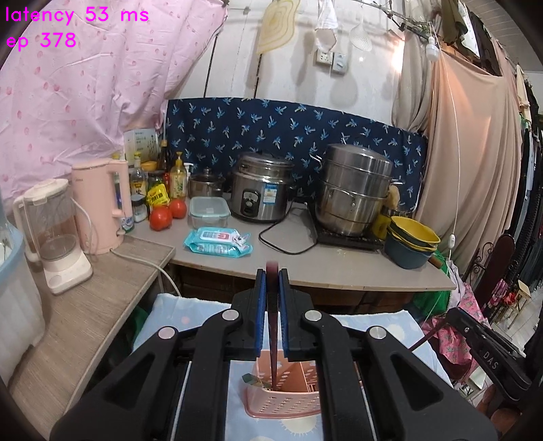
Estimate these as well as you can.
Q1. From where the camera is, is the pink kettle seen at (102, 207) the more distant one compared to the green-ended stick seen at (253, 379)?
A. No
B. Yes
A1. B. Yes

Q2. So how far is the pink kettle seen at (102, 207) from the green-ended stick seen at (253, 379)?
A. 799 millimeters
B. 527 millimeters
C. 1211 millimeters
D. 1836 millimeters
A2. B. 527 millimeters

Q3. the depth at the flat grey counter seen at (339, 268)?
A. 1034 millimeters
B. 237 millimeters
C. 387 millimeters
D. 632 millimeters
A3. D. 632 millimeters

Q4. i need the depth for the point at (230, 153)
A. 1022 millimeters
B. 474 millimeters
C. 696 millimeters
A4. A. 1022 millimeters

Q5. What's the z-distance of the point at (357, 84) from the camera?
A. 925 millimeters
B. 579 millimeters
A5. A. 925 millimeters

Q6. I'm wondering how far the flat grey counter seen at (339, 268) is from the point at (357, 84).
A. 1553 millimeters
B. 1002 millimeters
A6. B. 1002 millimeters

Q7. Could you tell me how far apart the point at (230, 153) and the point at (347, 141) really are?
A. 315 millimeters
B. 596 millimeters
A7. B. 596 millimeters

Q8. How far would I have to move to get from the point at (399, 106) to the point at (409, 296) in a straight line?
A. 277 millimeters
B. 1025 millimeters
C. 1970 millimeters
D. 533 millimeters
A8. B. 1025 millimeters

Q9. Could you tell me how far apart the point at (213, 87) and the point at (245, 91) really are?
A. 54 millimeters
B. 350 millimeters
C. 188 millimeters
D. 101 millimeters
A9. C. 188 millimeters

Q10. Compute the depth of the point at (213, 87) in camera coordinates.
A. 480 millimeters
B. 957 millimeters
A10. B. 957 millimeters

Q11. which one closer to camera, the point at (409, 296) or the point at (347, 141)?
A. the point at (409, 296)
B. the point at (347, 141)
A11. A. the point at (409, 296)

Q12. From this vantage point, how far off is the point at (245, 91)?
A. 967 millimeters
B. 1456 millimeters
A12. A. 967 millimeters

